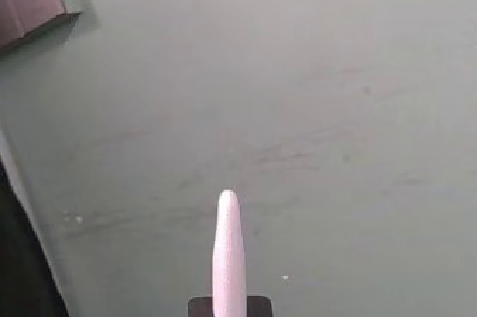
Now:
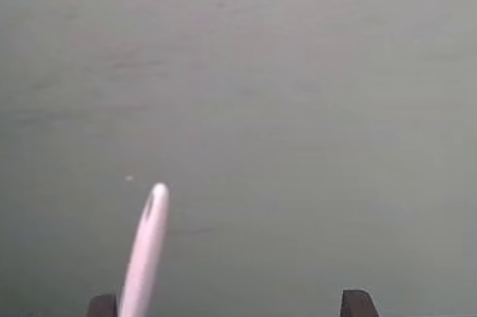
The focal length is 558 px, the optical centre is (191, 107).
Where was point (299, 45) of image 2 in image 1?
[465, 128]
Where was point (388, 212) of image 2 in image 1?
out of view
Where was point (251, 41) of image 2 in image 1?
[407, 127]
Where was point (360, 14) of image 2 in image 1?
out of view
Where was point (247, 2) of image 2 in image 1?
[397, 85]
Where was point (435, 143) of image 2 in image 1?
out of view
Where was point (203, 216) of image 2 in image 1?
out of view
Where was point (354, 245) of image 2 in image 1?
out of view
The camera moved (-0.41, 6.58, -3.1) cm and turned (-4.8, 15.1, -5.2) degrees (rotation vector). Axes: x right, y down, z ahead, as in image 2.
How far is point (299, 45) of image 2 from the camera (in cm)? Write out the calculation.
In image 1: (465, 128)
Lens distortion: small
With the camera's turn undone = (465, 128) rotated by (4.8, -15.1, 5.2) degrees = (299, 98)
Disparity in y = 98 - 45 = 53 px
Pixels from centre = 98 - 107 = -9 px
Depth = (focal length * move down - pixels from centre * move ahead) / disparity = (558 * 6.58 - (-9) * (-3.1)) / 53 = (3671.64 - 27.9) / 53 = 3643.74 / 53 = 68.7 cm
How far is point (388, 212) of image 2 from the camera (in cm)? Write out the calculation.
In image 1: out of view, so can't triangulate
Depth by eye ~ 70.7 cm
